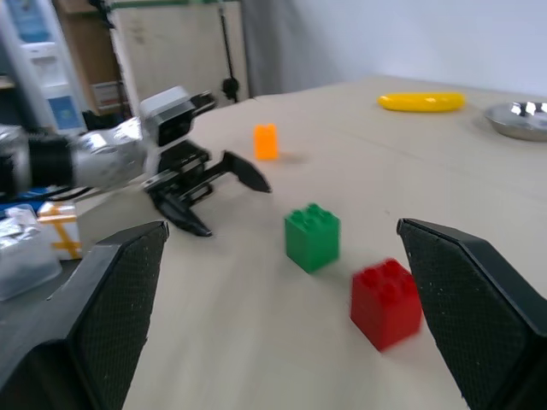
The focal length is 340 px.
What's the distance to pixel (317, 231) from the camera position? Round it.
Pixel (317, 231) sits about 25 cm away.
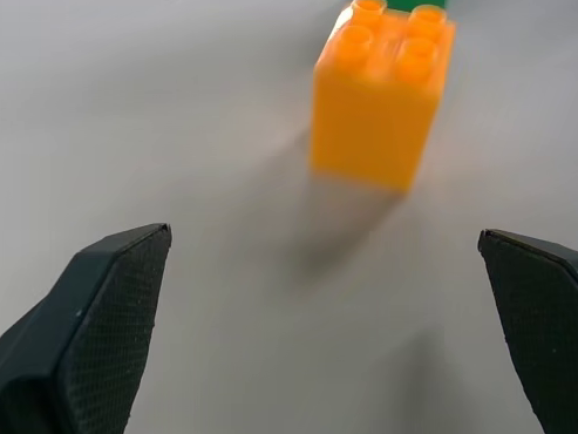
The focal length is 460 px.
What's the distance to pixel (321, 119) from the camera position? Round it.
Pixel (321, 119) sits about 13 cm away.
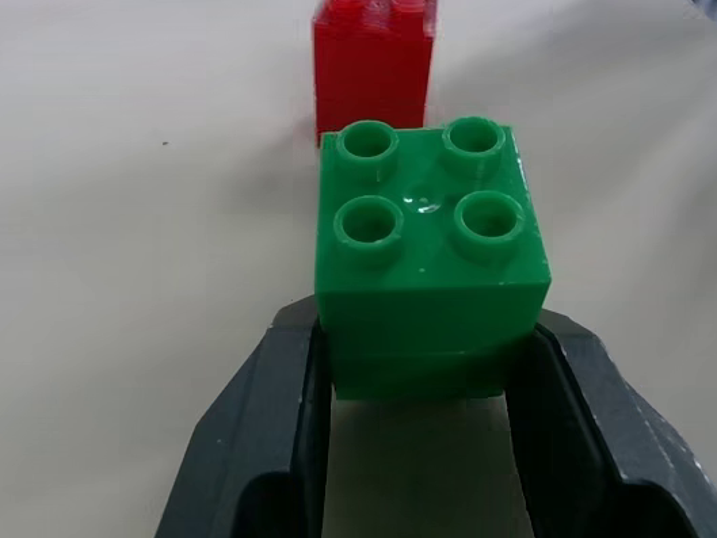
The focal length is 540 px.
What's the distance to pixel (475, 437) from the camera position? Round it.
Pixel (475, 437) sits about 8 cm away.
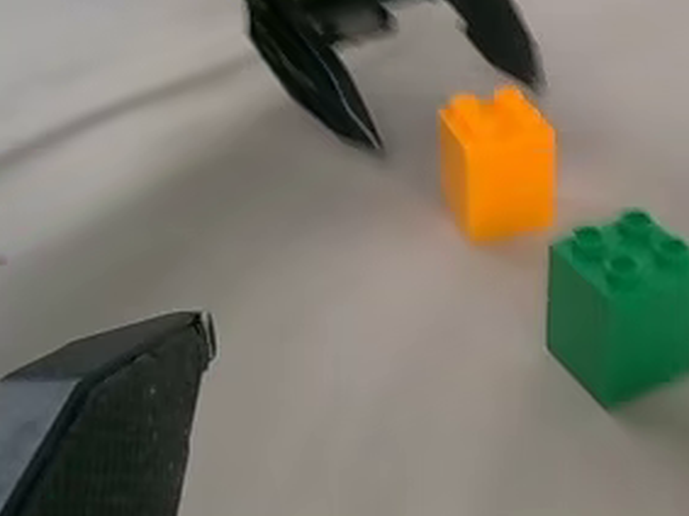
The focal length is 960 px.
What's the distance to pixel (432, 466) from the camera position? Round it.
Pixel (432, 466) sits about 24 cm away.
